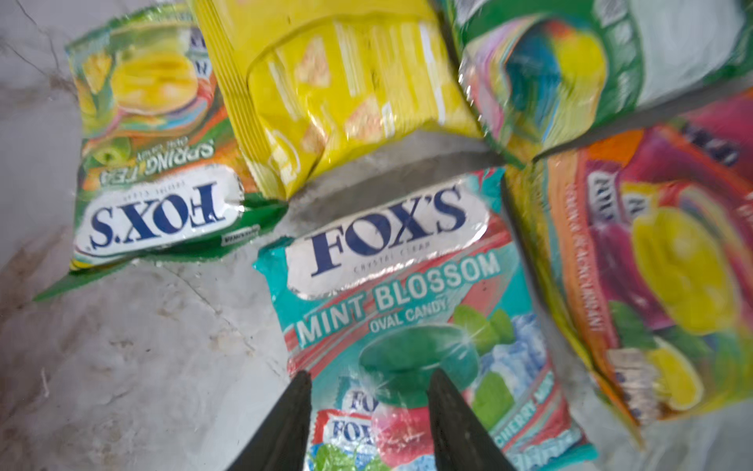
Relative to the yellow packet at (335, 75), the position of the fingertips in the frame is lower.
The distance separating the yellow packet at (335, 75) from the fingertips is 5 inches.
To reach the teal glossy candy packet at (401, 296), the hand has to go right.
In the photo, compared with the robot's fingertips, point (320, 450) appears lower.
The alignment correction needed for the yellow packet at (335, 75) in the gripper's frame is 1 inch left and 4 inches up.
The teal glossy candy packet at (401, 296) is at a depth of 5 inches.
